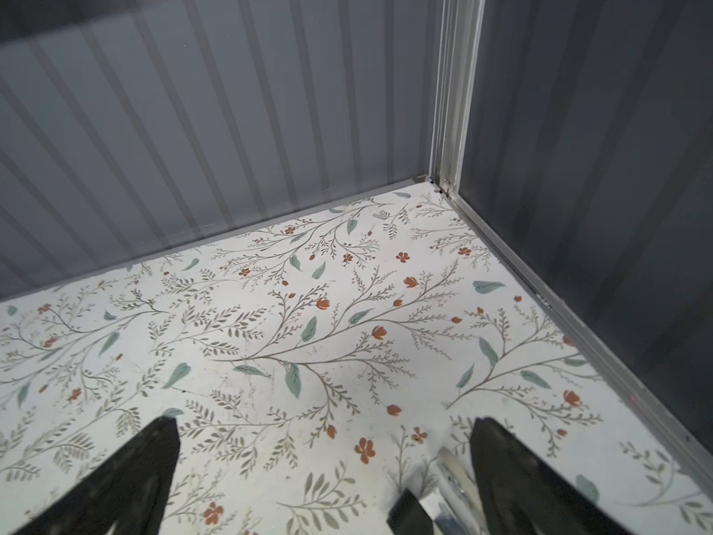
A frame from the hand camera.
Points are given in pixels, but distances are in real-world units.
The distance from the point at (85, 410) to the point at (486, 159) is 56 centimetres.
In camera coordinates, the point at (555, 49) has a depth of 30 centimetres.
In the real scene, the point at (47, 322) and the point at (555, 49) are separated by 67 centimetres, point to point.
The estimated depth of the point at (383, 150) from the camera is 49 centimetres.
